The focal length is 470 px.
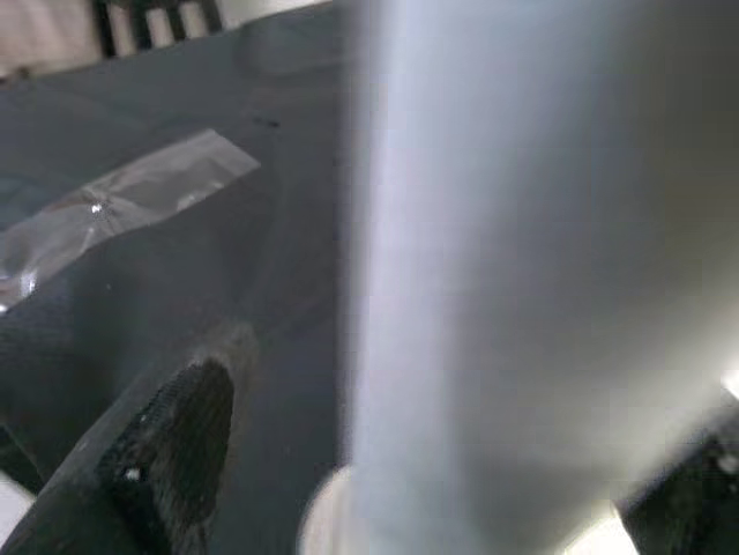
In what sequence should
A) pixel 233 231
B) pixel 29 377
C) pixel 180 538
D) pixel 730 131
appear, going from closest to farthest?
pixel 730 131 < pixel 180 538 < pixel 29 377 < pixel 233 231

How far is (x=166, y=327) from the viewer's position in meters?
0.221

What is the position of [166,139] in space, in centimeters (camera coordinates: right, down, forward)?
(-14.7, -9.6, 33.7)

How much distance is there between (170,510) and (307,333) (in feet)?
0.527

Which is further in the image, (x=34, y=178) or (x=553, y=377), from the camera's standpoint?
(x=34, y=178)

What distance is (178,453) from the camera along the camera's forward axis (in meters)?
0.066

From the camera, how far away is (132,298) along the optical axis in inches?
9.19

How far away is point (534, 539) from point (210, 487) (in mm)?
48

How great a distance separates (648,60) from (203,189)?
29.2 cm

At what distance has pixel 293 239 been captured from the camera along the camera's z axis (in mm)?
274

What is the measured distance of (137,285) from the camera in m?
0.240

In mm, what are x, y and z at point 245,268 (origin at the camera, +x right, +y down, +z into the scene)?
(-68, -2, 254)

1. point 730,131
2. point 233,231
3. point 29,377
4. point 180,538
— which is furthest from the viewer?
point 233,231

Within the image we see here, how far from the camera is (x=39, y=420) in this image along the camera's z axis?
187 millimetres

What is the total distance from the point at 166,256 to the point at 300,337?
95 mm

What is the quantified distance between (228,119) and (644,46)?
0.368m

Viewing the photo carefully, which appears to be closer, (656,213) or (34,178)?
(656,213)

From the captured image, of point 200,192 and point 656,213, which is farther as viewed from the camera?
point 200,192

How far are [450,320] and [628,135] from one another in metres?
0.025

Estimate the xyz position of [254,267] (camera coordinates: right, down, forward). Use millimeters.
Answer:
(-63, -2, 255)

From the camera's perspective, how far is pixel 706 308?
0.068m

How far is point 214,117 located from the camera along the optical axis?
14.41 inches

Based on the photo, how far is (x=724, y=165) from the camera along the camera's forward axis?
4.4cm
